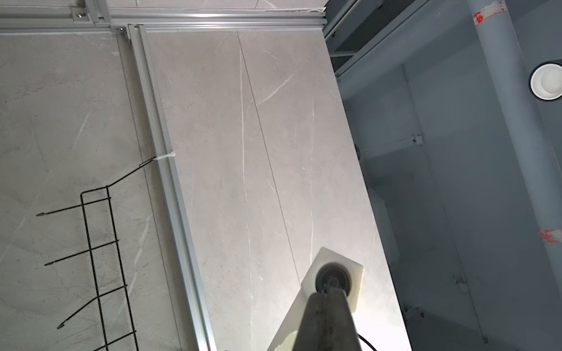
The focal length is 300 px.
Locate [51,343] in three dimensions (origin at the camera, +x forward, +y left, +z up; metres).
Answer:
(0.576, 0.364, -0.251)

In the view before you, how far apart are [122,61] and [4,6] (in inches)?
7.12

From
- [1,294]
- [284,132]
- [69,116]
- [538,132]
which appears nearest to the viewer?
[1,294]

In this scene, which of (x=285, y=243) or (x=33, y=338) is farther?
(x=285, y=243)

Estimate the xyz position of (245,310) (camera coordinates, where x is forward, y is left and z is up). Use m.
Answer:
(0.673, 0.067, -0.261)

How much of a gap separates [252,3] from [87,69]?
0.37 meters

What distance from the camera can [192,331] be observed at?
0.63m

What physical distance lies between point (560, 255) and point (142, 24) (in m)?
1.95

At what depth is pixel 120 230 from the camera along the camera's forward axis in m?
0.62

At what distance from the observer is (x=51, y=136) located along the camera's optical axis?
607 millimetres

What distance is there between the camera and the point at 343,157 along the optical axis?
793 millimetres

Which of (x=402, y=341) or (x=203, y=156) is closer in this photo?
(x=203, y=156)

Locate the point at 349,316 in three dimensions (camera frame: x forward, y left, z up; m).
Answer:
(0.086, -0.020, -0.037)

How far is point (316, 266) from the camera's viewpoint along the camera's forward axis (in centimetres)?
19.0

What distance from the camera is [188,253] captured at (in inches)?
24.97

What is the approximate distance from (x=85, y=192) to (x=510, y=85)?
1740 millimetres

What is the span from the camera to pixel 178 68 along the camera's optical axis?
0.69 meters

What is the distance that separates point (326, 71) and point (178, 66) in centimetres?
38.0

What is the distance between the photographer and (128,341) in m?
0.60

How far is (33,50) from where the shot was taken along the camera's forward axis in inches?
24.12

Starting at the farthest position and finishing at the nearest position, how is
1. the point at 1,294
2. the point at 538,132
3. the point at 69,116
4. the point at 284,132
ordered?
the point at 538,132 > the point at 284,132 > the point at 69,116 > the point at 1,294

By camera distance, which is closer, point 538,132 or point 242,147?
point 242,147

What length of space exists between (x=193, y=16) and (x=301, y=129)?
34.9 centimetres
